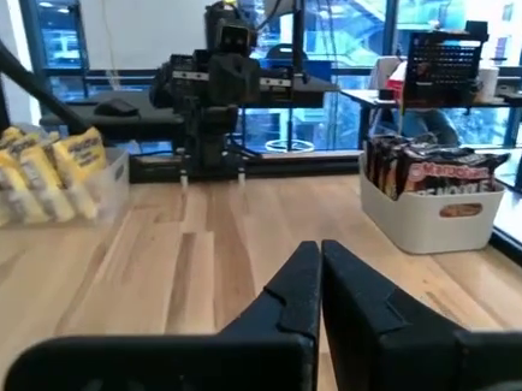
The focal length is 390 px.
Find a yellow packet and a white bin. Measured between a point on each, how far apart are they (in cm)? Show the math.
Yellow packet: pixel (3, 165), depth ≈ 50.5 cm
White bin: pixel (425, 233), depth ≈ 48.0 cm
Difference in the image plane ≈ 54.8 cm
Depth difference = 50.5 − 48.0 = 2.5 cm
Straight-line distance = √(difference in the image plane² + depth difference²) = √(54.8² + 2.5²) = 54.9 cm
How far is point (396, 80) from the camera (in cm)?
251.6
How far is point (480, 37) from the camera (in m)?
2.236
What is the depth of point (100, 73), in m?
2.650
